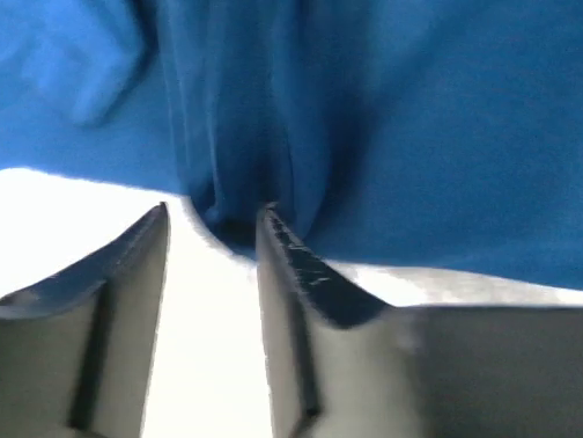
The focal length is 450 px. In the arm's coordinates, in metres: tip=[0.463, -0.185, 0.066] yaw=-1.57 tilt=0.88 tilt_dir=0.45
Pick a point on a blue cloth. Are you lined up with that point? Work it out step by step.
Blue cloth: at (369, 58)
Spot straight below the gripper: (225, 214)
Error right in the picture: about 0.041 m
Error up in the picture: about 0.054 m
Picture right, in the arm's axes = (cos(yaw), sin(yaw)) = (cos(-1.57), sin(-1.57)) = (0.001, -1.000)
Picture up, in the arm's axes = (-sin(yaw), cos(yaw)) = (1.000, 0.001)
Move = error right * picture right + error up * picture up = 0.041 * (0.001, -1.000) + 0.054 * (1.000, 0.001) = (0.054, -0.041) m
Goal = tip + move = (0.463, -0.185) + (0.054, -0.041) = (0.517, -0.226) m
Length of the move = sqrt(0.054^2 + (-0.041)^2) = 0.068 m
Lined up (within 0.02 m)? 0.068 >= 0.02, so no
